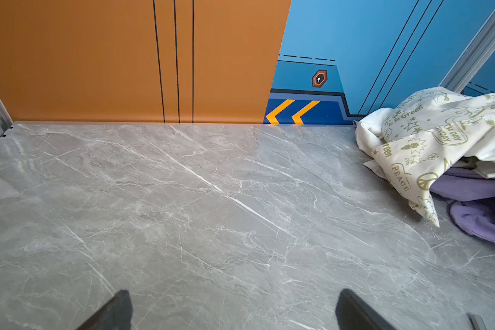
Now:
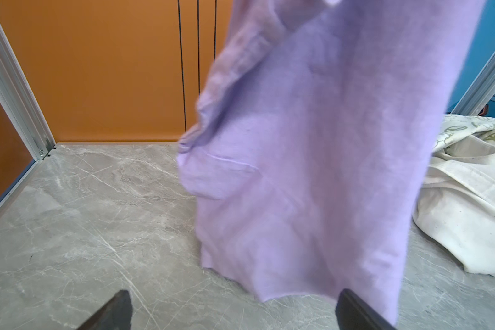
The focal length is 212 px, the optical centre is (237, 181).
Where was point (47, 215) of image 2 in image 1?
[3, 203]
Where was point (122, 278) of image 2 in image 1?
[91, 271]
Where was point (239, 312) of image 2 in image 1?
[219, 302]
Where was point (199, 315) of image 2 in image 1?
[177, 307]
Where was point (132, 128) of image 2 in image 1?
[102, 107]
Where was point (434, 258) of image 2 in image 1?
[409, 240]
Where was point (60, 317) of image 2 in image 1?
[18, 317]
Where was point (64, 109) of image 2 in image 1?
[20, 82]
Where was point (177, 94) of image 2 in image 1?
[152, 70]
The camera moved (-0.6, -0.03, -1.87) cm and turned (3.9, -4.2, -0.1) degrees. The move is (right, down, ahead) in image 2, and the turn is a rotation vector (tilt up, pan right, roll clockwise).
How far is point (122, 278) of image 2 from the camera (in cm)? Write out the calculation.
Same point in image 1: (91, 271)
Lens distortion: small, but non-square pixels can throw off triangulation
Depth ≈ 28.6 cm
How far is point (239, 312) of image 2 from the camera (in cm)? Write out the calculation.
Same point in image 1: (219, 302)
Lens distortion: small, but non-square pixels can throw off triangulation
Depth ≈ 26.8 cm
